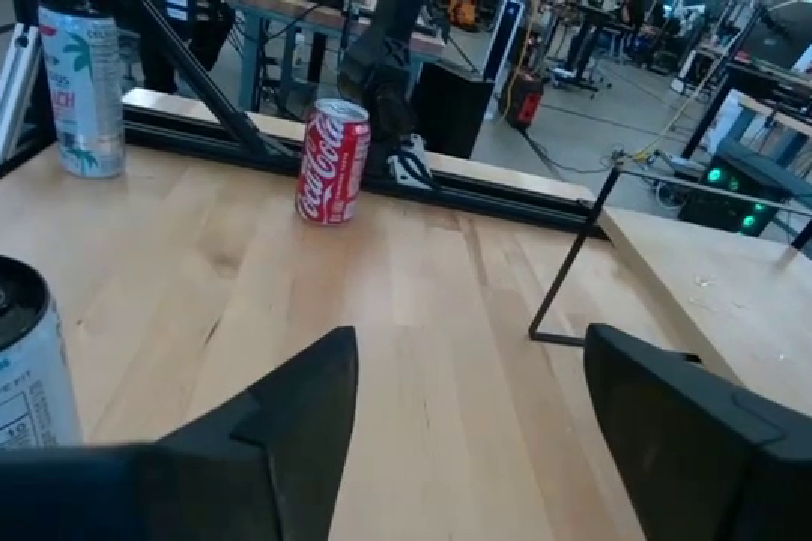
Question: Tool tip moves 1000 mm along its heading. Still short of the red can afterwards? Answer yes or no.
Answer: No.

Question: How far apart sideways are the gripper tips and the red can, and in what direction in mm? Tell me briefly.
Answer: 95 mm to the left.

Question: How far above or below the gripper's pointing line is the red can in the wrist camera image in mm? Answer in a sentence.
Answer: I'd say 19 mm up.

